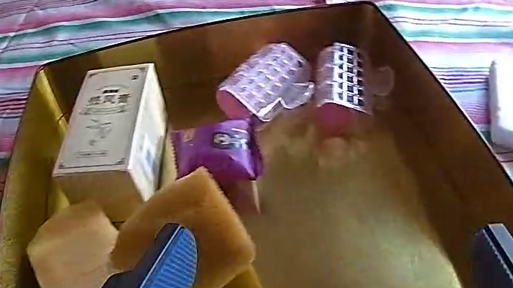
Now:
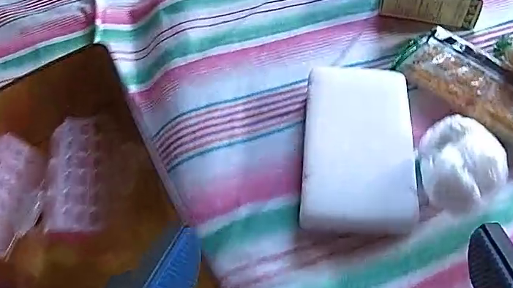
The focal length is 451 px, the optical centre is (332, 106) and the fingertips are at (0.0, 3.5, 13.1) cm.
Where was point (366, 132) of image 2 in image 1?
out of view
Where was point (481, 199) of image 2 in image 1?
out of view
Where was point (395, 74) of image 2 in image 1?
out of view
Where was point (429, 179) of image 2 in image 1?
out of view
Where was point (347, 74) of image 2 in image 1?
out of view
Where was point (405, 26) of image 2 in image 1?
out of view
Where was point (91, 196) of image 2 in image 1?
[359, 91]
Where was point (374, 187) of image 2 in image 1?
out of view
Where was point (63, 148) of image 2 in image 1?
[335, 58]
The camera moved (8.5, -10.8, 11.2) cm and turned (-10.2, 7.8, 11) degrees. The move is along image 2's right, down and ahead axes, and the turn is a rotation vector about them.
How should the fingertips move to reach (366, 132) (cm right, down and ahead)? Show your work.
In image 1: out of view, so can't triangulate
Depth by eye: about 23.2 cm
Right of the camera = (x - centre x) * depth / focal length = (366 - 332) * 23.2 / 451 = 1.7 cm
Down from the camera = (y - centre y) * depth / focal length = (132 - 106) * 23.2 / 451 = 1.3 cm
From the fingertips = (right, down, depth) - fingertips = (1.7, 1.3, 23.2) - (0.0, 3.5, 13.1) = (1.7, -2.2, 10.1) cm
Would the fingertips close on that exact spot? no
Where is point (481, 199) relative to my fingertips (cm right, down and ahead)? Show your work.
In image 1: out of view, so can't triangulate
Depth by eye: about 19.5 cm
Right of the camera: about 6.8 cm
Down from the camera: about 4.3 cm
From the fingertips = (right, down, depth) - fingertips = (6.8, 4.3, 19.5) - (0.0, 3.5, 13.1) = (6.8, 0.8, 6.4) cm
Would the fingertips close on that exact spot? no
